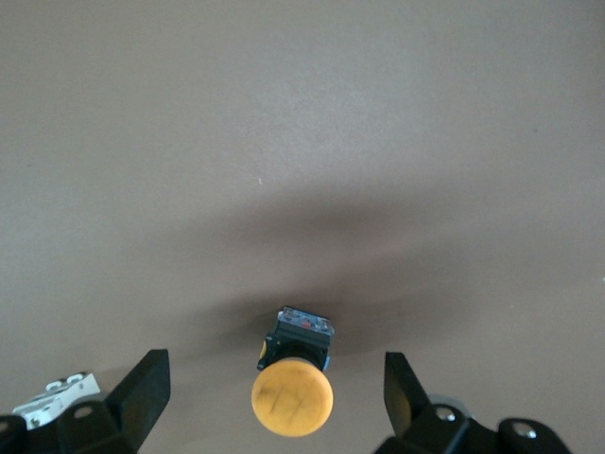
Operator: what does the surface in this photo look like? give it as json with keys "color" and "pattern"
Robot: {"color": "grayish beige", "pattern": "plain"}
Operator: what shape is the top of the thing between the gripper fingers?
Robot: it's round, like a flat disc.
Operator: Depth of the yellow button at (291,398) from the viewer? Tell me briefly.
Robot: About 6.7in from the camera.
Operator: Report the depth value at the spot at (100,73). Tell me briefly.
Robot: 9.0in, roughly.
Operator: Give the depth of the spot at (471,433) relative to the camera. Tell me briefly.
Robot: Looks like 3.9in.
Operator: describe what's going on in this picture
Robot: a wrist camera looks at a plain grayish surface with a soft shadow across it. near the bottom there's a small device with a round yellow top and a dark body, sitting between two black gripper fingers. a white piece with holes is partly visible by the left finger.
